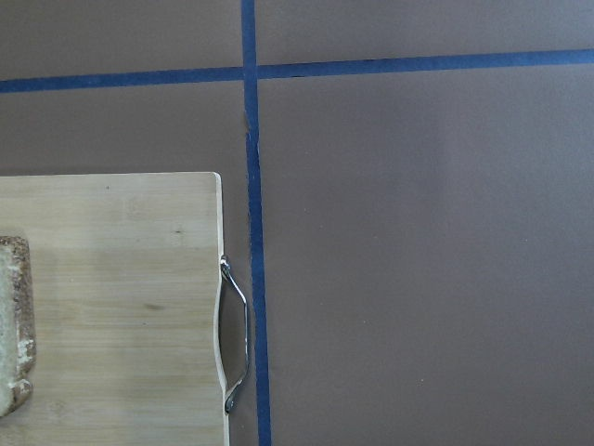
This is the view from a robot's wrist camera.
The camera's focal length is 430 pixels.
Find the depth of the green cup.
The camera can't see the green cup from here.
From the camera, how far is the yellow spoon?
I'd need a view that shows the yellow spoon, and this one doesn't.
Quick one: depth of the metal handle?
13.0 inches.
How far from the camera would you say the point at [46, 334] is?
12.7 inches.
